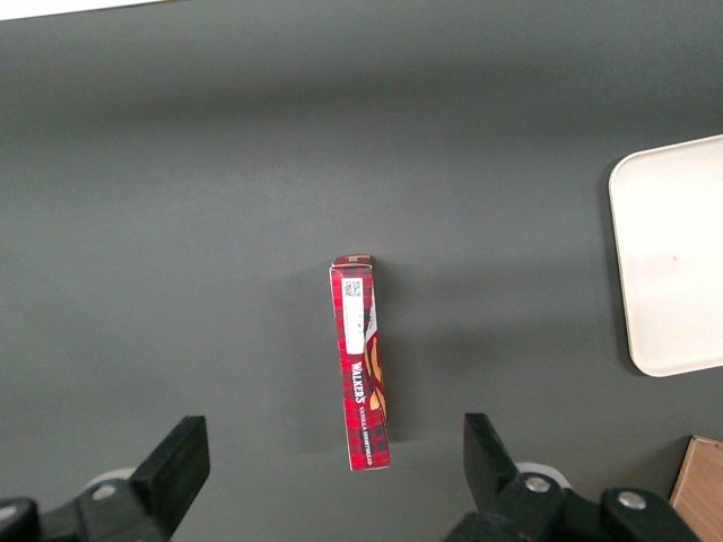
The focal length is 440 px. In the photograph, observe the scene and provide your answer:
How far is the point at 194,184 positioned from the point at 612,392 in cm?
56.2

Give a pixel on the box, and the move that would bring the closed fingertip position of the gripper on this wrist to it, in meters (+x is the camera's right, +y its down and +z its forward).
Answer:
(362, 363), offset (0.010, 0.030, 0.259)

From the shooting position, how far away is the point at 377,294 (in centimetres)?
52.5

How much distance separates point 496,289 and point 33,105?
0.580 m

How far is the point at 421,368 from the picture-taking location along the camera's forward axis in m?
0.536

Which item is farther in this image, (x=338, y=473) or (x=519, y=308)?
(x=338, y=473)

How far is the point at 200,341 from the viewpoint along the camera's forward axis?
1.766 feet

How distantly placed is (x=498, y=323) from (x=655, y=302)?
18.5 centimetres

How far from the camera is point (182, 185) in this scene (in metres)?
0.512

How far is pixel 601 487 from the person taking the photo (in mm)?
552

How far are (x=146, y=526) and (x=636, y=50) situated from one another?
60.3cm

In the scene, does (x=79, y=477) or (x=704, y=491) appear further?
(x=79, y=477)

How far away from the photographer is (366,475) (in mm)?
558

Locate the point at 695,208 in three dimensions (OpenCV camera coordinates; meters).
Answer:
(0.379, -0.079, 0.499)

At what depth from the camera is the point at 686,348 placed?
52.2 centimetres

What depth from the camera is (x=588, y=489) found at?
55.3cm

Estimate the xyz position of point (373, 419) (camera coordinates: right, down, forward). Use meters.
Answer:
(0.009, 0.142, 0.435)

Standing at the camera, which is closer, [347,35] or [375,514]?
[347,35]
